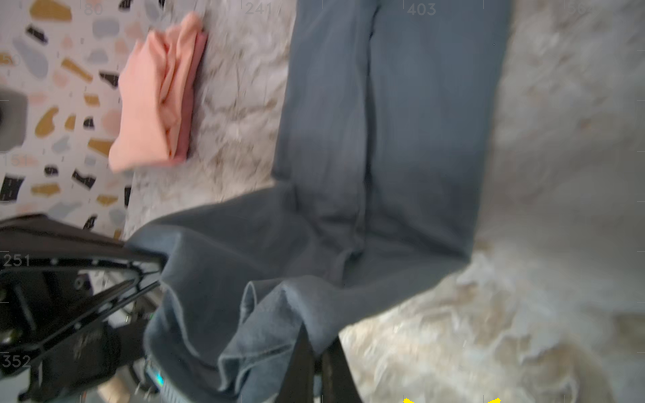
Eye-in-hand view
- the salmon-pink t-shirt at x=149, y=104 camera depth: 14.7 in
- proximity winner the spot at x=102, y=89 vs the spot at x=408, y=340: The spot at x=408, y=340
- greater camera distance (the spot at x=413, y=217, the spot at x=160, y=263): The spot at x=413, y=217
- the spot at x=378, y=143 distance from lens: 8.7 in
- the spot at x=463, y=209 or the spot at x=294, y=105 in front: The spot at x=463, y=209
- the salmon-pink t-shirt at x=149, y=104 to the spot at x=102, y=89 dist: 11.4 in
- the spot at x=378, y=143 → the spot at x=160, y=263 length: 7.8 in
